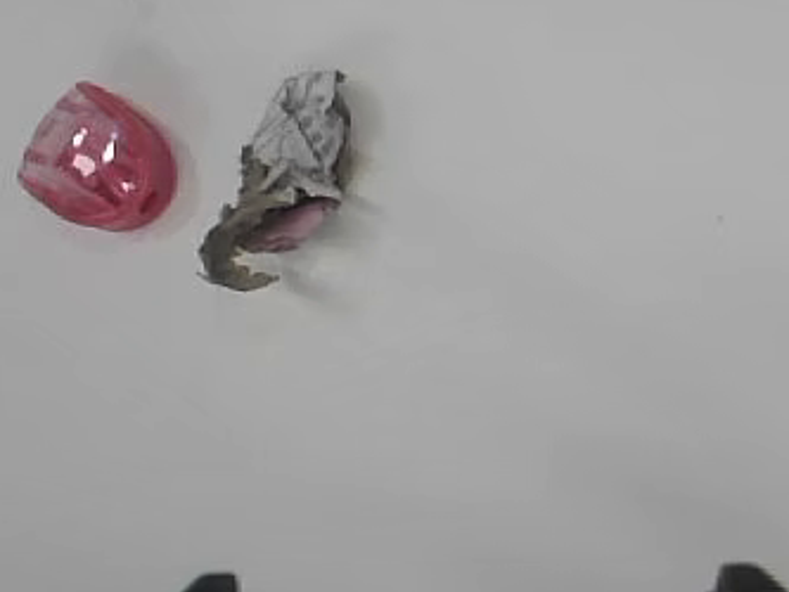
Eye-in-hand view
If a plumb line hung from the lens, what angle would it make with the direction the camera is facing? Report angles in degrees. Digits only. 14
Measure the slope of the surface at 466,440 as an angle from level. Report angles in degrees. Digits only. 0
